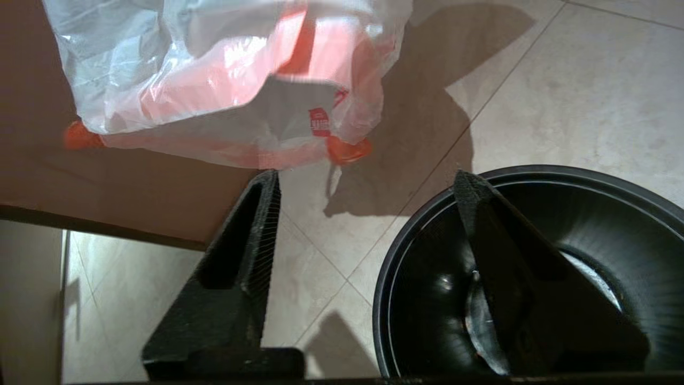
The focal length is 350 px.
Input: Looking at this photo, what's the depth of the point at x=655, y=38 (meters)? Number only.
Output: 0.514
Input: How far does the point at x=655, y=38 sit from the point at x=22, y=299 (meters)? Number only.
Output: 1.612
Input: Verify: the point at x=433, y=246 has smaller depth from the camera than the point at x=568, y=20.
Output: yes
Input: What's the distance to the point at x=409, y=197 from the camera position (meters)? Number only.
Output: 0.614
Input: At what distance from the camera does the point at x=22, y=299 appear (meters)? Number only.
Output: 1.036
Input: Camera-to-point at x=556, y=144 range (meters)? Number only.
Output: 0.534
